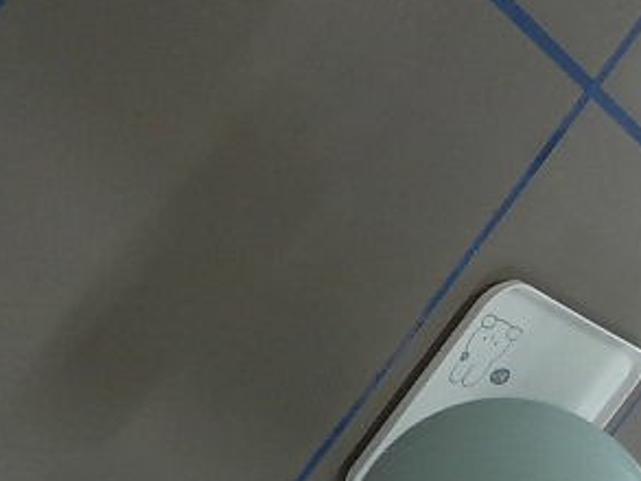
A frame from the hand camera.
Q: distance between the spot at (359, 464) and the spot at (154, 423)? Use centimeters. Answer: Somewhere around 20.3 centimeters.
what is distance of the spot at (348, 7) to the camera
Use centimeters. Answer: Somewhere near 54.0 centimeters.
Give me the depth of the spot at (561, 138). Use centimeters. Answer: I'd say 71.1 centimeters.
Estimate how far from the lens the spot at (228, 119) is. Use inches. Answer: The depth is 21.2 inches.
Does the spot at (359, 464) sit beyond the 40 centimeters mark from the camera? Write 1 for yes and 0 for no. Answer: 1
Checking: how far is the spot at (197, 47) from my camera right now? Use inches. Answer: Maybe 19.8 inches.
